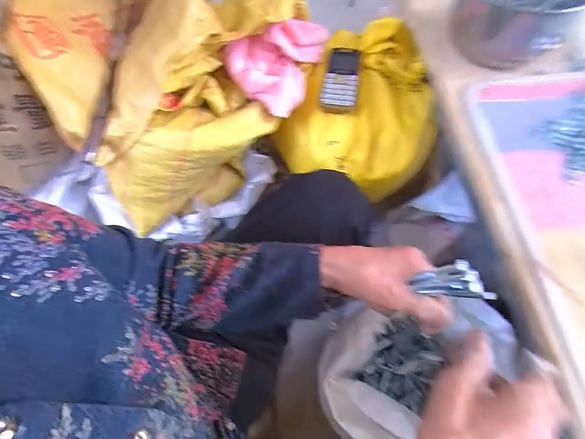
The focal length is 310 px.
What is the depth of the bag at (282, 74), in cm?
48.7
